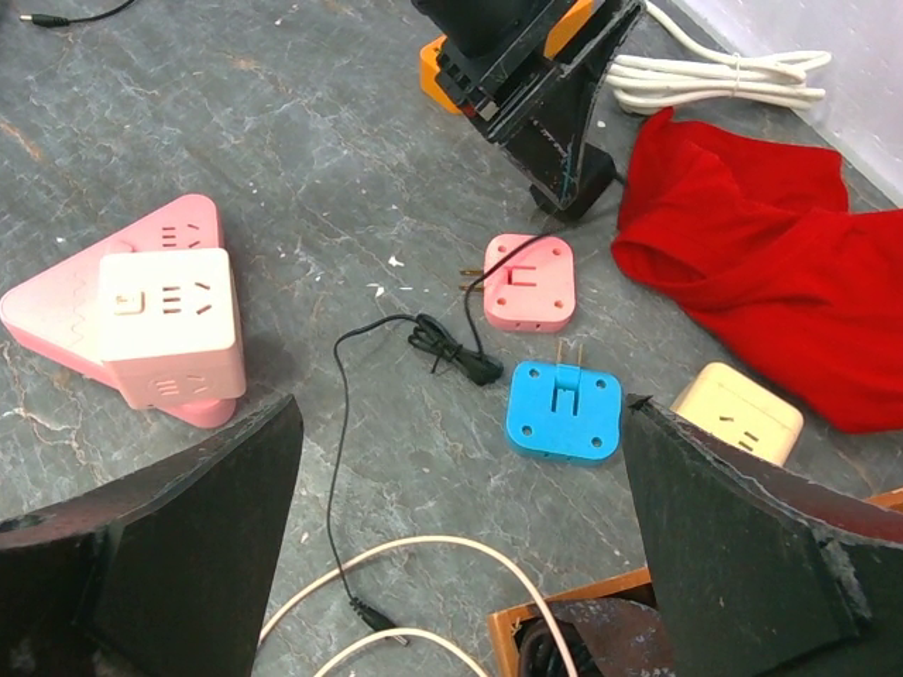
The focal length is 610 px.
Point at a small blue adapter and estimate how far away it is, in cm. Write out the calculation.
Location: (567, 398)
Opposite edges: (558, 458), (572, 365)
Span in pixels = sqrt((572 - 558)^2 + (458 - 365)^2) = 94 px
Physical span: about 5.7 cm
Distance = focal length * physical span / span in pixels = 610 * 5.7 / 94 = 37.0 cm
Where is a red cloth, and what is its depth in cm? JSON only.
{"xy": [891, 310], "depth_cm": 32.7}
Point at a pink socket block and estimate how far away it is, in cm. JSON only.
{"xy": [529, 302], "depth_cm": 38.1}
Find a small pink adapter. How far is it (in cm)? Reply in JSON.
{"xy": [127, 313], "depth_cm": 28.1}
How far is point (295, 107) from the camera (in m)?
0.472
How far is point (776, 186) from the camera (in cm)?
44.3
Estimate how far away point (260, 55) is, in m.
0.496
